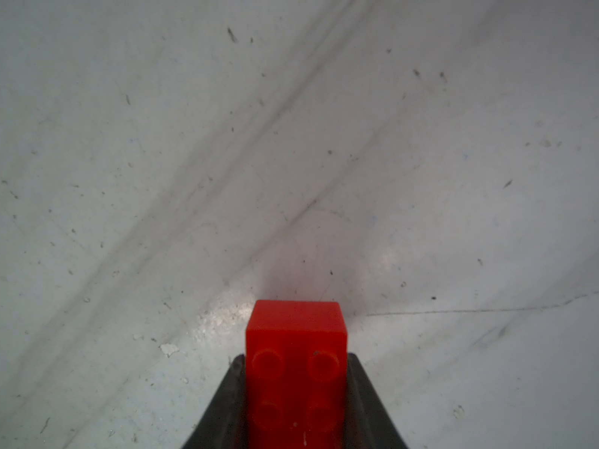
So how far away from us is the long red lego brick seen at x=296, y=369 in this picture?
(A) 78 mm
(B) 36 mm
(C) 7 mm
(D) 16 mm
A
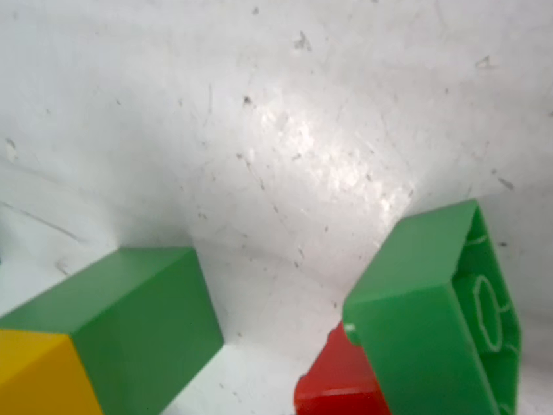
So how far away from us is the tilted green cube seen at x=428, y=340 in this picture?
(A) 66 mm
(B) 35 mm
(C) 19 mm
A
